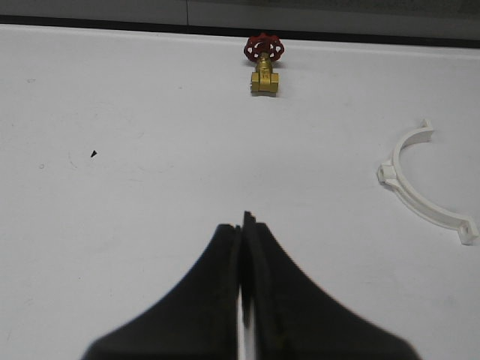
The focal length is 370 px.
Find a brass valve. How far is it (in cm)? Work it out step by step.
Location: (264, 49)
Endpoints: (262, 90), (264, 33)
Size in pixels = √((264 - 262)² + (90 - 33)²) = 57 px
Actual size ≈ 7.2 cm
Depth = focal length · actual size / size in pixels = 370 · 7.2 / 57 = 46.7 cm
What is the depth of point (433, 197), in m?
0.39
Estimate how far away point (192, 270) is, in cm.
9.1
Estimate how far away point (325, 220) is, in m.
0.36
